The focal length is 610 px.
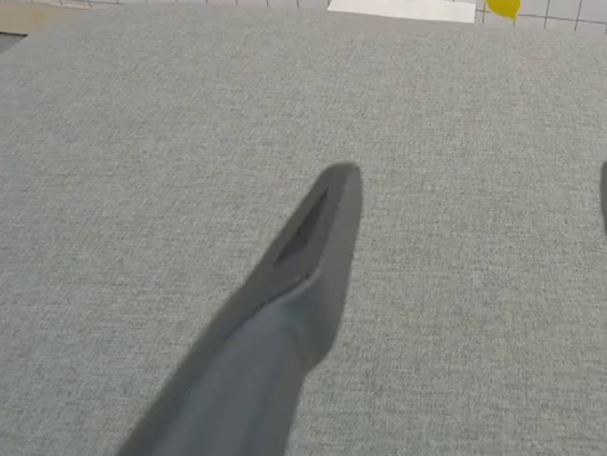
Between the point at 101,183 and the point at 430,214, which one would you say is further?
the point at 101,183

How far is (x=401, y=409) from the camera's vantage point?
0.691 ft

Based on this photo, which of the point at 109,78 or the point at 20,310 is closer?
the point at 20,310

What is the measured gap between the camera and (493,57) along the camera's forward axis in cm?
36.6

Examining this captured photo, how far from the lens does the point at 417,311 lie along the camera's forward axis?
235 millimetres

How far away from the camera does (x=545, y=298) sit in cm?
22.9

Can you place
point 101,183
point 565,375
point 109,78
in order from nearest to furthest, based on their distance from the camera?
point 565,375 → point 101,183 → point 109,78

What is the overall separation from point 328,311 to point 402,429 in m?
0.131

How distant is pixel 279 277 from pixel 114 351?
0.173 meters

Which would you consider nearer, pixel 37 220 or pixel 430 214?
pixel 430 214

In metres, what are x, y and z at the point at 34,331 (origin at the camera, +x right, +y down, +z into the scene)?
(-0.096, 0.036, 0.257)

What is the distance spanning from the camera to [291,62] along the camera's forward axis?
14.75 inches

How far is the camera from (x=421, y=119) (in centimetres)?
31.8

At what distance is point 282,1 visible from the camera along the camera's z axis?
975 mm

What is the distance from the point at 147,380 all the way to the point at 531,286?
0.144 meters

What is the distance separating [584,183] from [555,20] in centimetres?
71.2

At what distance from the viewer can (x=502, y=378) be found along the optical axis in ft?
0.691

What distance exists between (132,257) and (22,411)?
6.7cm

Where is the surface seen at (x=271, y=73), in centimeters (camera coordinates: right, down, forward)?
(-1.9, -9.2, 36.5)

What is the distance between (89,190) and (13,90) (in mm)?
131

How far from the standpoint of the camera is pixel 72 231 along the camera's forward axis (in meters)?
0.292

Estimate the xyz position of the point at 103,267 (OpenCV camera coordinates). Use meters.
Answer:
(-0.078, 0.014, 0.274)

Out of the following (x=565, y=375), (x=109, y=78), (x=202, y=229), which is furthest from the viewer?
(x=109, y=78)
